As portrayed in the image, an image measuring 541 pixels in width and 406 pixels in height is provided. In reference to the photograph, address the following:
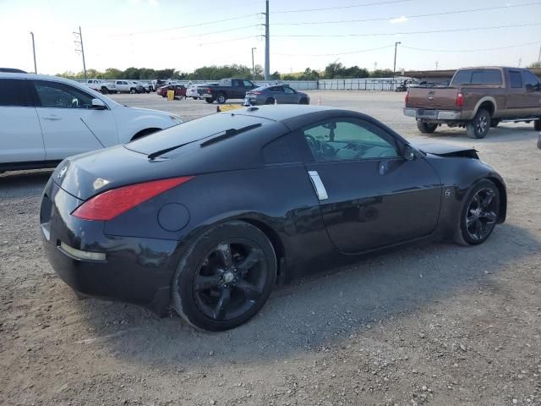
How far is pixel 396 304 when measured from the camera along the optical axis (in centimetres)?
333

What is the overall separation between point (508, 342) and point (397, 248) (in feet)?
3.77

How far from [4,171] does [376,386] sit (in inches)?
252

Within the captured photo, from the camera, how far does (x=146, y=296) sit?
8.82 feet

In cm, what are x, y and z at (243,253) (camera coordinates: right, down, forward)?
(-18, 34, 301)

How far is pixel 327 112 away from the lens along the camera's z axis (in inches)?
141

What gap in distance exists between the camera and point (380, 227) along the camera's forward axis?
3592mm

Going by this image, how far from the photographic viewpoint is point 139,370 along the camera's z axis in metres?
2.58

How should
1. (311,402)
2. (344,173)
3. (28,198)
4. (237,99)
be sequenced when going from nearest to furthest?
(311,402), (344,173), (28,198), (237,99)

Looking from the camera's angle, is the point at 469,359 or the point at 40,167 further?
the point at 40,167

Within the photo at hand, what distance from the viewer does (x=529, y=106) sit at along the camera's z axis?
13.7 meters

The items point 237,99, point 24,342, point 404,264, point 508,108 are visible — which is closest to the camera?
point 24,342

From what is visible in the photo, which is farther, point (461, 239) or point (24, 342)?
point (461, 239)

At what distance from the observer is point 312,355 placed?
8.95 feet

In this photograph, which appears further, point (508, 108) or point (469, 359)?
point (508, 108)

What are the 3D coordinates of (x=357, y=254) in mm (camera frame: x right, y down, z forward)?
(682, 402, 3518)

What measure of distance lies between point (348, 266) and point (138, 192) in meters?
2.03

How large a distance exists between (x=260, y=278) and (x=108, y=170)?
1.24m

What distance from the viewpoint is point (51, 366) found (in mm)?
2598

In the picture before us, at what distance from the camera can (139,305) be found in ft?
8.97

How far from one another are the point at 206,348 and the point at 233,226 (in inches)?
30.7

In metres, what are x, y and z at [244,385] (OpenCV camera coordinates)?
(-0.14, 1.00, 2.47)

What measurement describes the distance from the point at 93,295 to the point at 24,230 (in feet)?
8.88
